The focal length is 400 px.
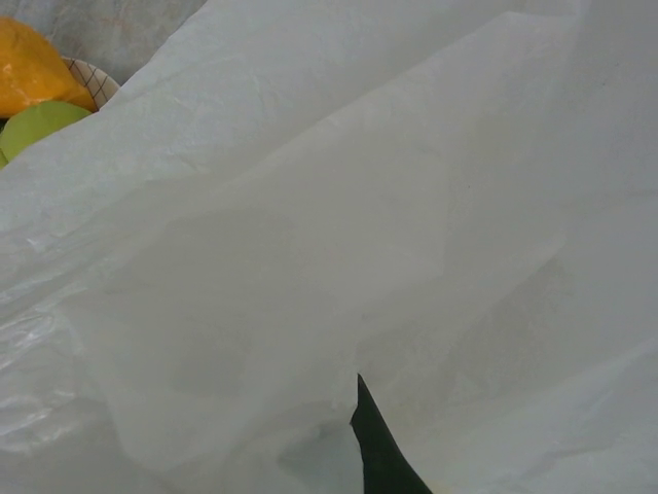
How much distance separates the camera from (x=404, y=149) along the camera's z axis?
215 millimetres

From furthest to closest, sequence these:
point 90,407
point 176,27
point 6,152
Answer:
point 176,27 → point 6,152 → point 90,407

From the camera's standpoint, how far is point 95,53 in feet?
1.05

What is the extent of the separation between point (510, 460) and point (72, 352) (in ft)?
0.73

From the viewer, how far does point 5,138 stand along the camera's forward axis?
240 millimetres

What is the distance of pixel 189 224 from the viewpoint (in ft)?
0.70

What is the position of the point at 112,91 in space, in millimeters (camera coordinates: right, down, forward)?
(-163, -116, 295)

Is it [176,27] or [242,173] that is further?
[176,27]

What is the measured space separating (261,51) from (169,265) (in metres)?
0.12

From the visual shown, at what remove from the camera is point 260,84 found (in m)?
0.21

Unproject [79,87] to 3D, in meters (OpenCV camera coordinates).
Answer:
(-0.184, -0.116, 0.289)

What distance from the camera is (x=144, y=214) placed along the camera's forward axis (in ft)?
0.70

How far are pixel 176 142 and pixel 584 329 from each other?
0.749 feet

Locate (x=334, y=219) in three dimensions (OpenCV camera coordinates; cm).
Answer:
(0.1, -1.5, 21.2)

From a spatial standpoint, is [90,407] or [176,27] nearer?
[90,407]

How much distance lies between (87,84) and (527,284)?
33.7 cm

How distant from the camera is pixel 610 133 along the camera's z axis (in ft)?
0.69

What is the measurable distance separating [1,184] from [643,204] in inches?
13.63

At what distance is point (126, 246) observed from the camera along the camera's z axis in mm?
213

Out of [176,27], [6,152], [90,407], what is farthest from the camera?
[176,27]

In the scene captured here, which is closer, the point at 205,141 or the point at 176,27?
the point at 205,141

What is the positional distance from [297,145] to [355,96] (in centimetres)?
4.2

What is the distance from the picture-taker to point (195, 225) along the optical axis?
212 mm
